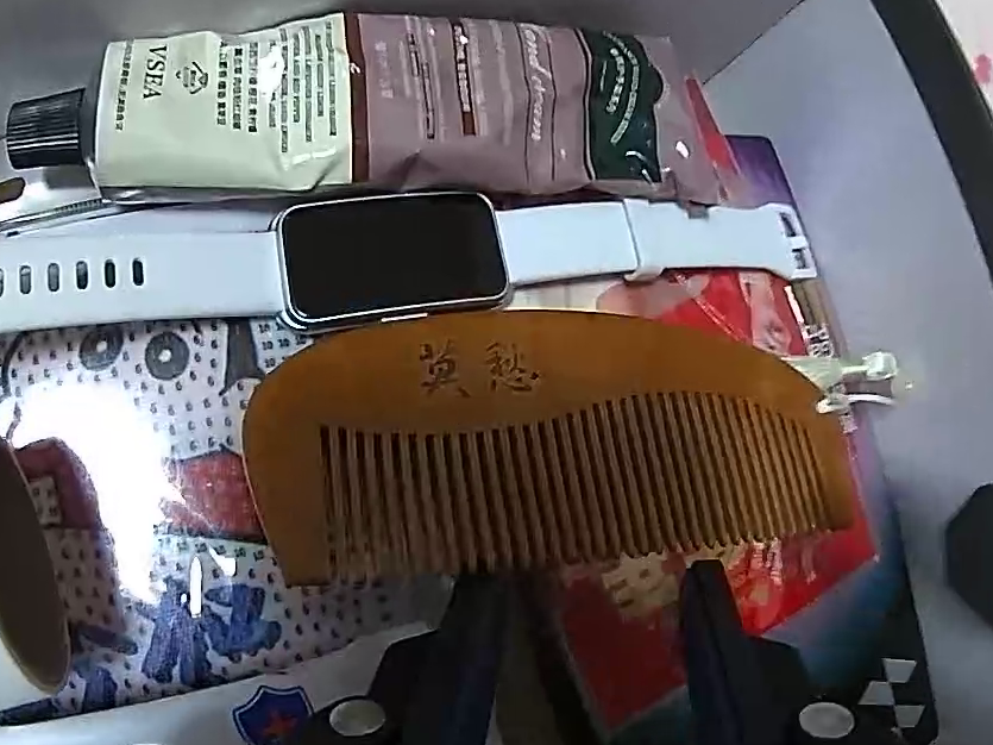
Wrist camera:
In a Ken Burns effect going from the cream tube to the wooden comb, does the view drift right or left?
1) right
2) left
1

If the image were spun a whole turn in its own plane, would the wooden comb lie to the right or left of the cream tube?
1) right
2) left
1

